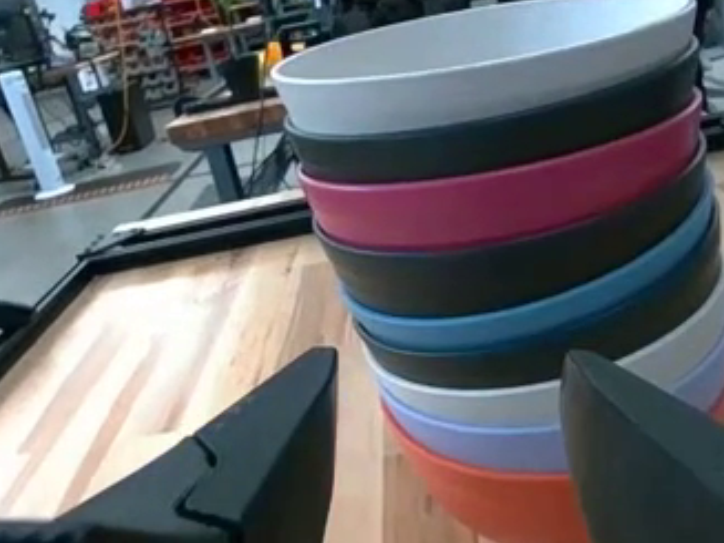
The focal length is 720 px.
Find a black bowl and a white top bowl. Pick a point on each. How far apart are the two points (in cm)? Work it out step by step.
Black bowl: pixel (497, 142), depth ≈ 20.2 cm
White top bowl: pixel (528, 63), depth ≈ 19.3 cm
Offset across the image ≈ 2.1 cm
Depth offset = 20.2 - 19.3 = 0.9 cm
Straight-line distance = √(offset across the image² + depth offset²) = √(2.1² + 0.9²) = 2.3 cm
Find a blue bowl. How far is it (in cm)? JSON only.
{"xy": [452, 333], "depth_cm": 23.7}
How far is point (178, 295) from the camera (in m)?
0.681
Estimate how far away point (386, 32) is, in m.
0.318
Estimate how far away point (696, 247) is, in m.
0.242
